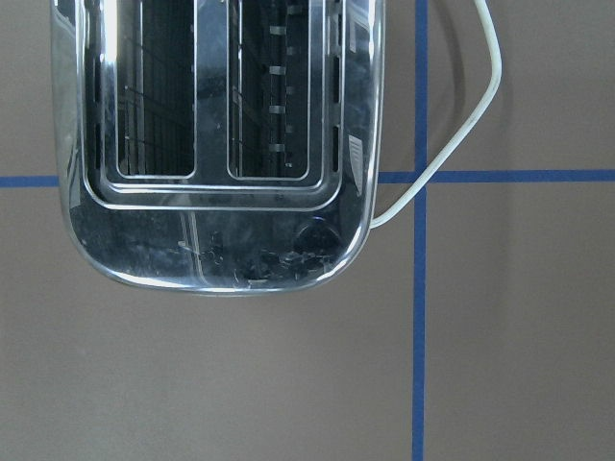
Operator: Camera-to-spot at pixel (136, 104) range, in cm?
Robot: 23.2
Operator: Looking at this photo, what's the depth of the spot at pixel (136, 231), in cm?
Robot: 21.0
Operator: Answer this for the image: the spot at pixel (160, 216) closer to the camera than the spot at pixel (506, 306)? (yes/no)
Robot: Yes
